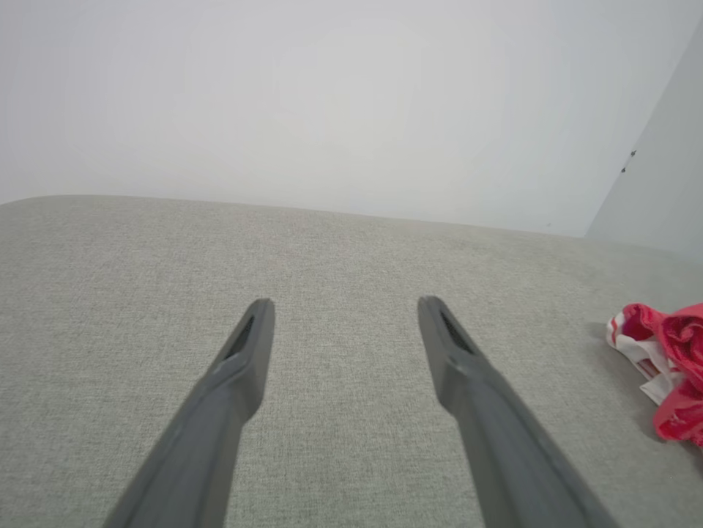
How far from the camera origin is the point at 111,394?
21.6cm

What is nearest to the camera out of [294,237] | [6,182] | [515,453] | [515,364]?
[515,453]

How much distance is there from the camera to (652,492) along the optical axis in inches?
8.83

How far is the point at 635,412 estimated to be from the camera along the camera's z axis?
26.7cm

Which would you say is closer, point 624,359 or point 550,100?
point 624,359

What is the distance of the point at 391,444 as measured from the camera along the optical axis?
0.221m

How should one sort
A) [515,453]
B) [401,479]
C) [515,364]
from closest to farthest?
[515,453] < [401,479] < [515,364]

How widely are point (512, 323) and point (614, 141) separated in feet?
2.022

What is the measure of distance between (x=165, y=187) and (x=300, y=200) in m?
0.230

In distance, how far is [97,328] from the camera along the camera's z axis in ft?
0.840

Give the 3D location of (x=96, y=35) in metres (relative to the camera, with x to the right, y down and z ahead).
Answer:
(-0.360, -0.322, 0.483)

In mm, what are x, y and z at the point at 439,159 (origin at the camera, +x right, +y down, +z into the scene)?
(161, -194, 665)

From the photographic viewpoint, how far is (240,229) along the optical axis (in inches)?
15.72

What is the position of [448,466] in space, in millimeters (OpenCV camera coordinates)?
(57, 119, 217)

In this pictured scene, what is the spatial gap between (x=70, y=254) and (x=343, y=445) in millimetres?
300

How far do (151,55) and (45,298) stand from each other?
0.406m

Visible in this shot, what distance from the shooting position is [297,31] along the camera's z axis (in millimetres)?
516

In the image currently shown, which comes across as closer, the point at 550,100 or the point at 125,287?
the point at 125,287

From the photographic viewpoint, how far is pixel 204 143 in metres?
0.584

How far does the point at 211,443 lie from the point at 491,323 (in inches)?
11.55

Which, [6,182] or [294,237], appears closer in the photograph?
[294,237]

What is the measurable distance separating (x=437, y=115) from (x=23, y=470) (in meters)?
0.654

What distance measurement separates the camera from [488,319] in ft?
1.060
